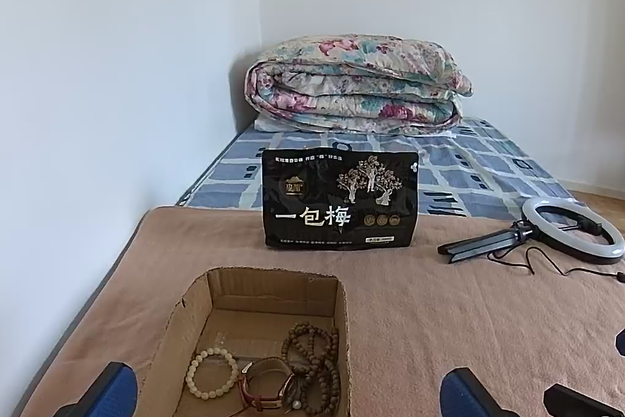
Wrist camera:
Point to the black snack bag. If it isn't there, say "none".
341,199
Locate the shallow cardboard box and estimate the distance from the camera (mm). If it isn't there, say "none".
185,329, 395 mm
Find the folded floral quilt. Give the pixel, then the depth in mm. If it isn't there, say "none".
357,83, 1079 mm
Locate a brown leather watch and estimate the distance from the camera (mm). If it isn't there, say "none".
268,385, 368 mm
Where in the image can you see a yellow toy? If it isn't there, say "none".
none
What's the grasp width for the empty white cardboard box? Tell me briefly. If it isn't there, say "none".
none
